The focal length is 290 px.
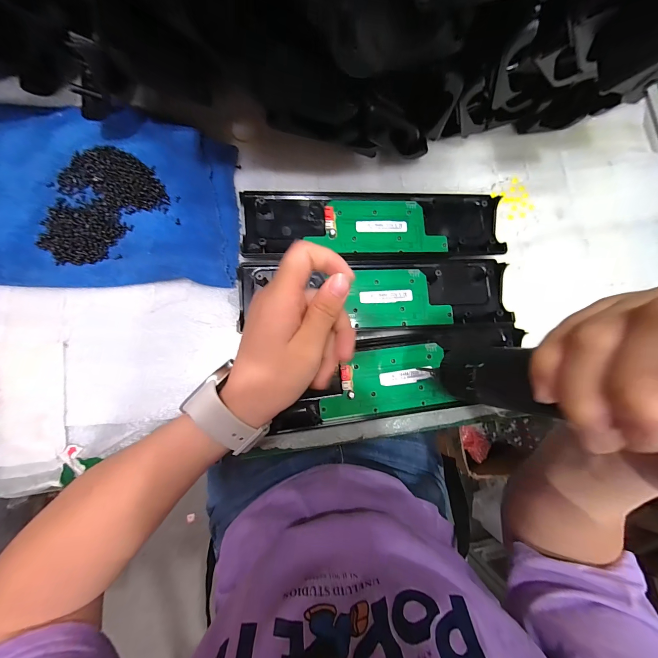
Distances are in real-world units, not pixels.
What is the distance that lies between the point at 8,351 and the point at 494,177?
47.6 centimetres

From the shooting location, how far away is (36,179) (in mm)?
256

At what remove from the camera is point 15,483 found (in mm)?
233

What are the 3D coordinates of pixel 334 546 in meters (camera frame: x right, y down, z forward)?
(0.005, 0.197, 0.266)

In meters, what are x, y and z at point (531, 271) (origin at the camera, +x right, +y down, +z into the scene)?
(0.207, -0.059, 0.302)

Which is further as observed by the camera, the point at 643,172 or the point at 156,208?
the point at 643,172

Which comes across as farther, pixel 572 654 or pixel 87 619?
pixel 87 619

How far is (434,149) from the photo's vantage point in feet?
1.006

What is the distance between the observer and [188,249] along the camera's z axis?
0.857 ft

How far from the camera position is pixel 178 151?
266 mm

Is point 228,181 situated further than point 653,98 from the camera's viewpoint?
No

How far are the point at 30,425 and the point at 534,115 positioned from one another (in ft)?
1.772

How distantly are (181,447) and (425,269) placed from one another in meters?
0.250

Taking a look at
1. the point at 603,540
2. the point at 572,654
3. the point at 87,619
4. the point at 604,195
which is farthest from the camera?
the point at 604,195

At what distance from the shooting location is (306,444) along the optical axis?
0.260m

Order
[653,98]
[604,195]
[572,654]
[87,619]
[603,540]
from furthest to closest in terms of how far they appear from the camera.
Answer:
1. [653,98]
2. [604,195]
3. [603,540]
4. [87,619]
5. [572,654]

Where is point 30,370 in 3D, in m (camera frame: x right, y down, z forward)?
(-0.240, 0.034, 0.236)

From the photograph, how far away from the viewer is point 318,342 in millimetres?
185

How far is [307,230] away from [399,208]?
9.2cm

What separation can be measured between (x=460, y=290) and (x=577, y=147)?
225 millimetres

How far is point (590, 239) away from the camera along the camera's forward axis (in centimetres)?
31.8

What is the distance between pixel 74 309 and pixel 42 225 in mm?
76

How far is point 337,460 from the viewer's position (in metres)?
0.440
